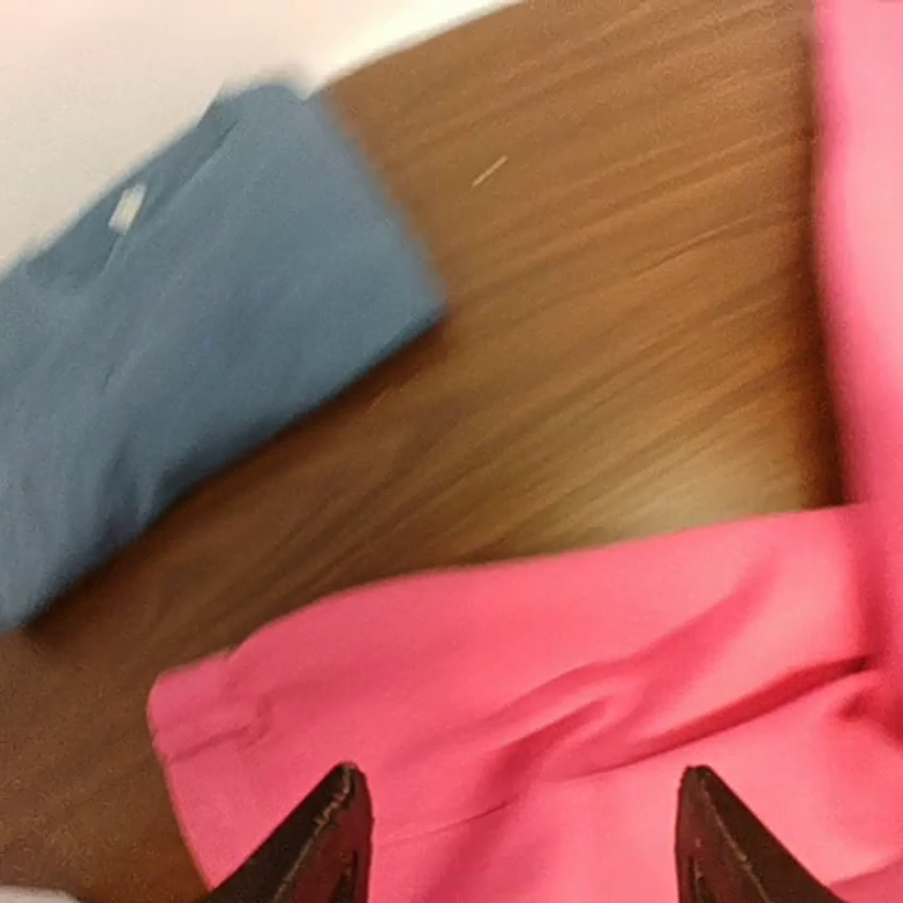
Placing a thin print of this photo face up on a lightbox and looking down, which side would the cloth at (879, 663) appear on: right or left?
Right.
Does moving the cloth at (879, 663) to the image centre require increasing its x-coordinate?
No.
